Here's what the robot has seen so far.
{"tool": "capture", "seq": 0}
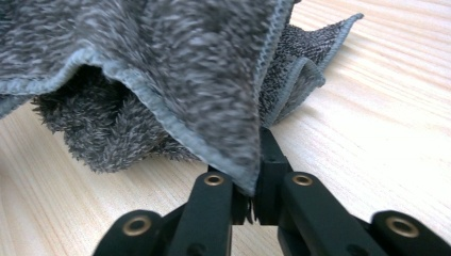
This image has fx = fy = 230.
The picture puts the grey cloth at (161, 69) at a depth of 7 cm.
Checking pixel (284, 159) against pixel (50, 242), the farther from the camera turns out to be pixel (50, 242).
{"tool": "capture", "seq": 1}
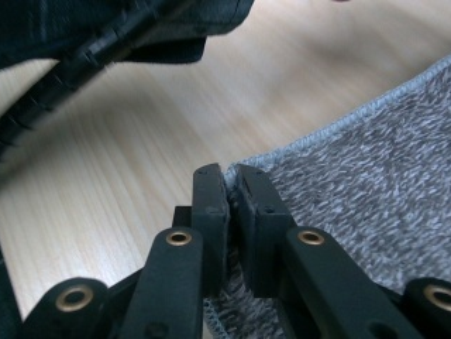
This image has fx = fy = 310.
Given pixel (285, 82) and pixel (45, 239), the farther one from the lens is pixel (285, 82).
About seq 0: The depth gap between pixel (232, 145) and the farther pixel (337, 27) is 7 cm.
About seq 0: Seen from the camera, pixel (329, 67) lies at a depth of 16 cm.
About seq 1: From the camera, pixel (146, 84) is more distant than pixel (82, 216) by 4 cm.
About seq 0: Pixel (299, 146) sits 13 cm from the camera.
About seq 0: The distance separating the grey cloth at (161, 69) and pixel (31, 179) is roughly 14 cm.
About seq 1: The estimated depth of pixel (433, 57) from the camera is 21 cm.
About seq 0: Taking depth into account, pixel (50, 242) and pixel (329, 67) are 20 cm apart.
